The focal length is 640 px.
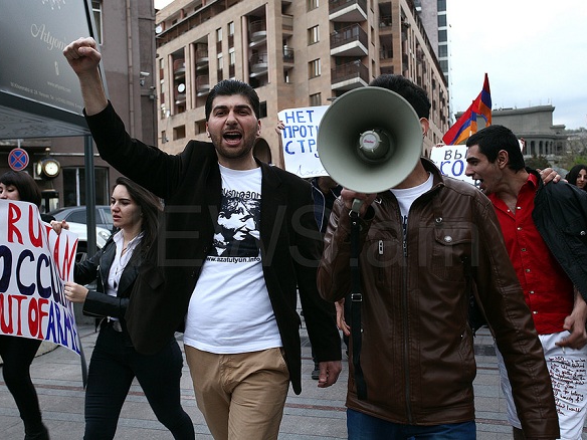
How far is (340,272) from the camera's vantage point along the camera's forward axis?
218cm

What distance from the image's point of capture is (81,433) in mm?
4376

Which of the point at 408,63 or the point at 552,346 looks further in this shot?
the point at 408,63

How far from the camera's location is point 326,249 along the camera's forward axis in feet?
7.29

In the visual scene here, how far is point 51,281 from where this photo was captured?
4159mm

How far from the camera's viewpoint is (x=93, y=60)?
2146mm

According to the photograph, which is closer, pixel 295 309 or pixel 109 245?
pixel 295 309

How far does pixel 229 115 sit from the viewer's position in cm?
266

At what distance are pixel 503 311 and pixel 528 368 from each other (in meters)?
0.21

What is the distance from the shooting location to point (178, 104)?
59752mm

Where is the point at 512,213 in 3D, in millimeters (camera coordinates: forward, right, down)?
(3143, 1067, -32)

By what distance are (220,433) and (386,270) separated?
1.10m

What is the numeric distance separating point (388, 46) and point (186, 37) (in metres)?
18.6

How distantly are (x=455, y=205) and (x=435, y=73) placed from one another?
78149 millimetres

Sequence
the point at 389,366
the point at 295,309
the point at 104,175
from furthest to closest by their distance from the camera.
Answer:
1. the point at 104,175
2. the point at 295,309
3. the point at 389,366

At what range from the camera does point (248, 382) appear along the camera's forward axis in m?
2.54

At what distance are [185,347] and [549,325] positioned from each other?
1.68m

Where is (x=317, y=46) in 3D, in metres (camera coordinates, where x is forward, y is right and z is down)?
(43.98, 1.62, -11.92)

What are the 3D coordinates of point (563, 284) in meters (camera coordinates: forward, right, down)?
(3.03, 1.27, 0.30)

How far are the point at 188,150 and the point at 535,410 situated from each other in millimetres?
1645

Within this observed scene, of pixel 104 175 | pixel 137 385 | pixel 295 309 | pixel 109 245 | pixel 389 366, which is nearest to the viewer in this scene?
pixel 389 366

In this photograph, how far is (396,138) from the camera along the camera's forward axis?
6.64ft
